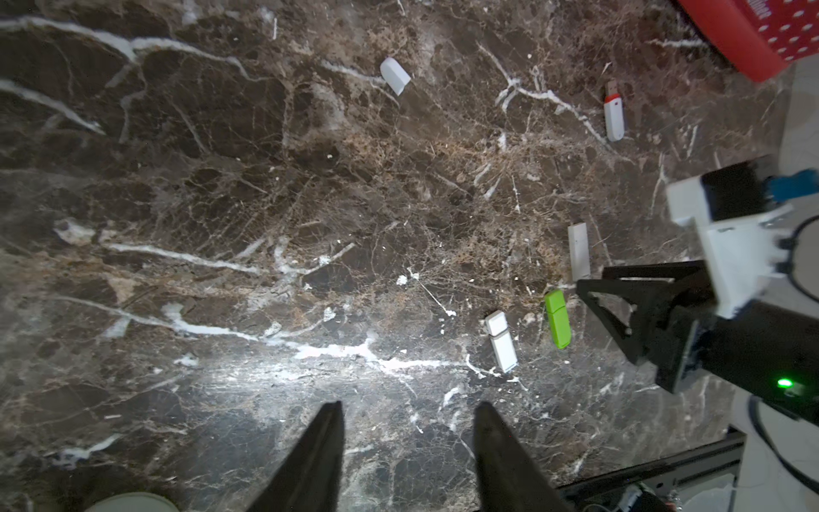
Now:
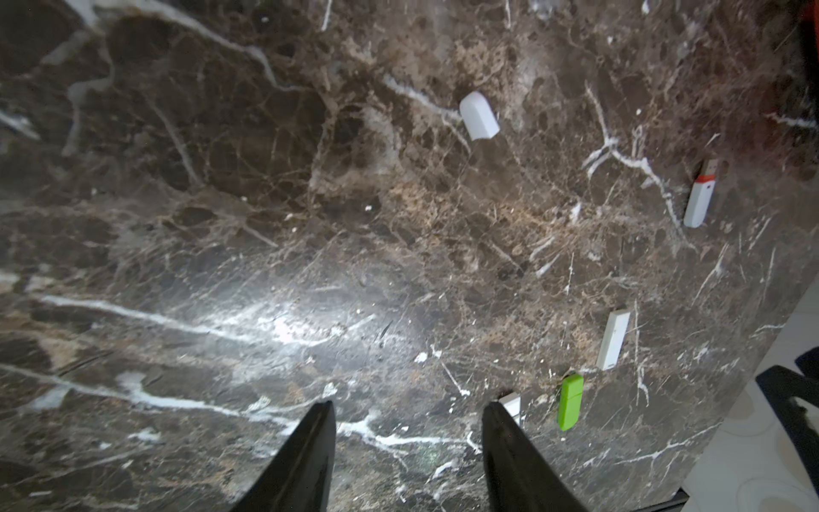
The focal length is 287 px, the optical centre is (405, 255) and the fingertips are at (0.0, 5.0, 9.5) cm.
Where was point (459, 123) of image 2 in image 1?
[384, 85]
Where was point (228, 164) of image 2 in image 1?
[224, 136]
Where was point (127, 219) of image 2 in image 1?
[161, 182]
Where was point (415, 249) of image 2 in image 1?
[374, 185]
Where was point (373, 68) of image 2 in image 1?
[313, 57]
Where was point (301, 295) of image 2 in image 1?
[291, 231]
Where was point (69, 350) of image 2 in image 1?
[128, 286]
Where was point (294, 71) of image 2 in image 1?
[259, 67]
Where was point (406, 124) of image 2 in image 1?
[345, 91]
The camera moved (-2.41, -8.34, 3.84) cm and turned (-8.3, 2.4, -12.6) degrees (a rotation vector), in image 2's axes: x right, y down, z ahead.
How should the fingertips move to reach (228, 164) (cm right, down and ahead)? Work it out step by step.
In image 1: (224, 136)
Lens distortion: small
With the camera's turn undone = (224, 136) rotated by (8.3, -2.4, 12.6) degrees = (229, 36)
Shift in y = 36 - 164 = -128 px
Pixels from centre = 36 - 255 = -219 px
Depth = (focal length · move down - pixels from centre · move ahead) / shift = (287 · (-8.34) - (-219) · 3.84) / (-128) = (-2393.58 - (-840.96)) / (-128) = -1552.62 / (-128) = 12.1 cm
Right of the camera ≈ -7.5 cm
Down from the camera ≈ -3.6 cm
From the fingertips = (right, down, depth) - fingertips = (-7.5, -3.6, 12.1) - (0.0, 5.0, 9.5) = (-7.5, -8.6, 2.6) cm
Between the fingers? no
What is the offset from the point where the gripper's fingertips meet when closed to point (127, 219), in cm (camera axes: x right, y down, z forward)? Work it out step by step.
In image 1: (161, 182)
Lens distortion: small
With the camera's turn undone = (161, 182) rotated by (8.3, -2.4, 12.6) degrees = (152, 72)
Shift in y = 72 - 219 = -147 px
Pixels from centre = 72 - 255 = -183 px
Depth = (focal length · move down - pixels from centre · move ahead) / shift = (287 · (-8.34) - (-183) · 3.84) / (-147) = (-2393.58 - (-702.72)) / (-147) = -1690.86 / (-147) = 11.5 cm
Right of the camera = (x - centre x) · depth / focal length = (127 - 405) · 11.5 / 287 = -11.1 cm
Down from the camera = (y - centre y) · depth / focal length = (219 - 255) · 11.5 / 287 = -1.4 cm
From the fingertips = (right, down, depth) - fingertips = (-11.1, -1.4, 11.5) - (0.0, 5.0, 9.5) = (-11.1, -6.4, 2.0) cm
Between the fingers? no
